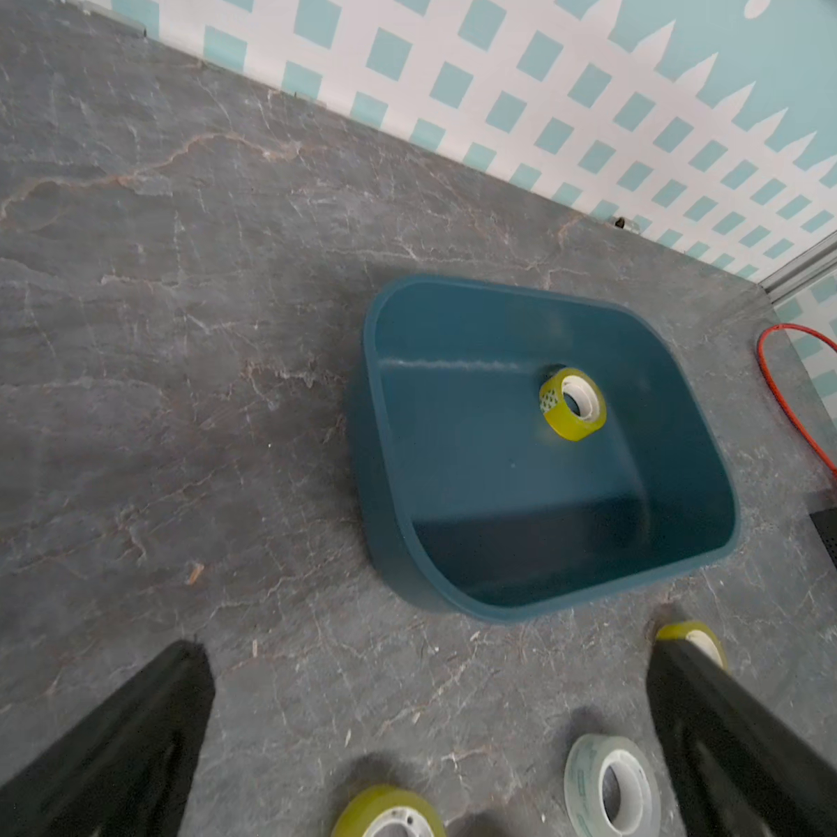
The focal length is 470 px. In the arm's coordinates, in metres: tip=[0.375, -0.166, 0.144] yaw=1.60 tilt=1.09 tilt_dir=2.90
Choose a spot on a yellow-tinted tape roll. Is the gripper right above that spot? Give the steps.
Yellow-tinted tape roll: pixel (385, 806)
Spot straight below the gripper: (276, 696)
Gap right in the image ~ 0.046 m
Gap up in the image ~ -0.036 m
Image right, in the arm's axes = (cos(yaw), sin(yaw)) = (cos(1.60), sin(1.60)) = (-0.029, 1.000)
Image up, in the arm's axes = (-sin(yaw), cos(yaw)) = (-1.000, -0.029)
Move = gap right * image right + gap up * image up = 0.046 * (-0.029, 1.000) + (-0.036) * (-1.000, -0.029) = (0.035, 0.047) m
New position = tip + move = (0.375, -0.166) + (0.035, 0.047) = (0.410, -0.119) m
Length of the move = sqrt(0.035**2 + 0.047**2) = 0.059 m
Lined up (within 0.02 m)? 0.059 >= 0.02, so no
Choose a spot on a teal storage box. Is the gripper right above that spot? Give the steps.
Teal storage box: pixel (515, 524)
Spot straight below the gripper: (276, 696)
Gap right in the image ~ 0.131 m
Gap up in the image ~ 0.086 m
Image right, in the arm's axes = (cos(yaw), sin(yaw)) = (cos(1.60), sin(1.60)) = (-0.029, 1.000)
Image up, in the arm's axes = (-sin(yaw), cos(yaw)) = (-1.000, -0.029)
Move = gap right * image right + gap up * image up = 0.131 * (-0.029, 1.000) + 0.086 * (-1.000, -0.029) = (-0.090, 0.129) m
New position = tip + move = (0.375, -0.166) + (-0.090, 0.129) = (0.285, -0.037) m
Length of the move = sqrt((-0.090)**2 + 0.129**2) = 0.157 m
Lined up (within 0.02 m)? 0.157 >= 0.02, so no
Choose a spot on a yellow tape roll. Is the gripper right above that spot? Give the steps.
Yellow tape roll: pixel (571, 385)
Spot straight below the gripper: (276, 696)
Gap right in the image ~ 0.185 m
Gap up in the image ~ 0.190 m
Image right, in the arm's axes = (cos(yaw), sin(yaw)) = (cos(1.60), sin(1.60)) = (-0.029, 1.000)
Image up, in the arm's axes = (-sin(yaw), cos(yaw)) = (-1.000, -0.029)
Move = gap right * image right + gap up * image up = 0.185 * (-0.029, 1.000) + 0.190 * (-1.000, -0.029) = (-0.195, 0.179) m
New position = tip + move = (0.375, -0.166) + (-0.195, 0.179) = (0.180, 0.013) m
Length of the move = sqrt((-0.195)**2 + 0.179**2) = 0.265 m
Lined up (within 0.02 m)? 0.265 >= 0.02, so no
